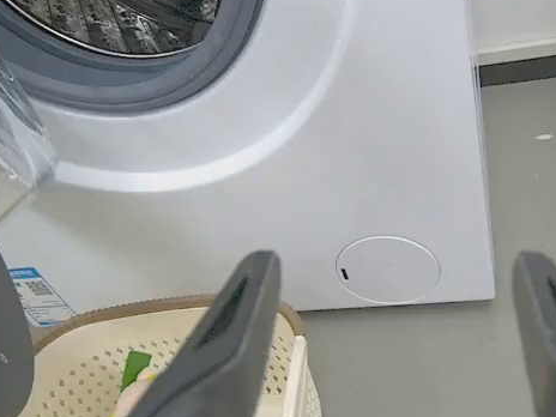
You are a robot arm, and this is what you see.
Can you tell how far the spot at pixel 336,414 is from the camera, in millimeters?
616 millimeters.
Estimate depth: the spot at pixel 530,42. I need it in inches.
Maybe 35.9 inches.
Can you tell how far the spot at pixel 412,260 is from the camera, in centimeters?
Around 60.4 centimeters.
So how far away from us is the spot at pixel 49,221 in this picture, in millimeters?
Depth: 678 millimeters.
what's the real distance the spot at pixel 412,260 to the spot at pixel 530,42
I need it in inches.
Around 20.4 inches.
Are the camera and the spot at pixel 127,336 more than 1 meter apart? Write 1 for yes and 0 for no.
0
